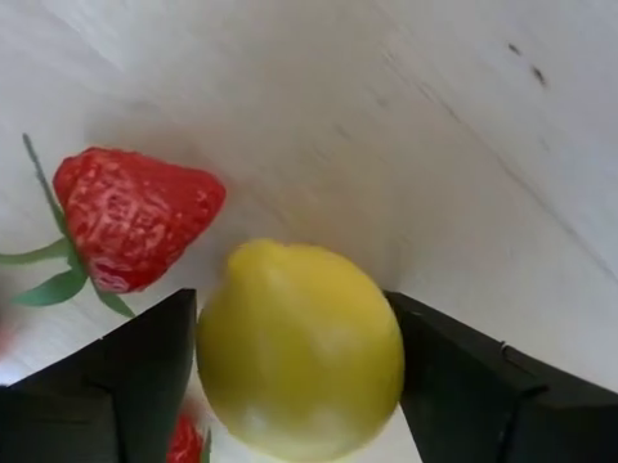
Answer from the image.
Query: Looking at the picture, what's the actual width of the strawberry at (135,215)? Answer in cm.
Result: 3.1 centimetres
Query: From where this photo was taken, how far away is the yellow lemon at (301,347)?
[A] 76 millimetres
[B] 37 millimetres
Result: A
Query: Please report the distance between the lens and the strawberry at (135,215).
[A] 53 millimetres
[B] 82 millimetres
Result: B
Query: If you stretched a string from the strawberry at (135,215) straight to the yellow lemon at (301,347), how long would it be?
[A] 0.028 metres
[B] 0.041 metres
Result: B
